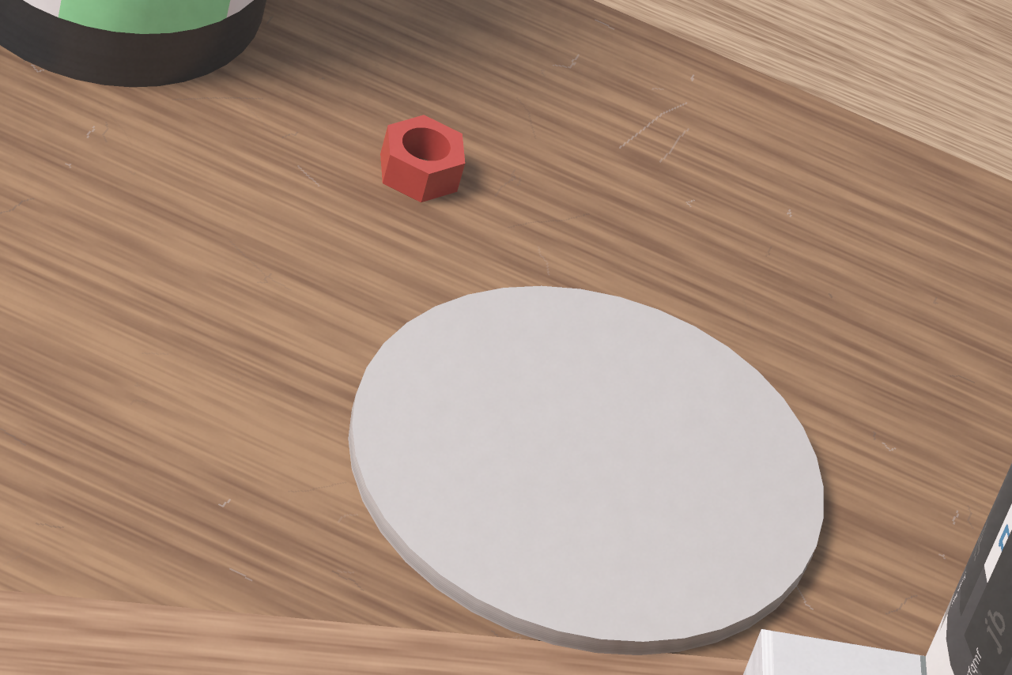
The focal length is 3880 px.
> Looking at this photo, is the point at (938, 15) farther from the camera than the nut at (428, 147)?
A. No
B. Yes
B. Yes
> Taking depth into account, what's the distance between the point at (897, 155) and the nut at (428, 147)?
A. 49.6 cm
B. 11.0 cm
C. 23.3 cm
B. 11.0 cm
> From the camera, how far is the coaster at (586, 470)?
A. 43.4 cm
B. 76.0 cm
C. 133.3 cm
B. 76.0 cm
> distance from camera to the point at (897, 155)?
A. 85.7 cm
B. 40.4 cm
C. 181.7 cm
A. 85.7 cm
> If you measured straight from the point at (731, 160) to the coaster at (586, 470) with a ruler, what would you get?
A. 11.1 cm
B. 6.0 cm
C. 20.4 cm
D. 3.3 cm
A. 11.1 cm
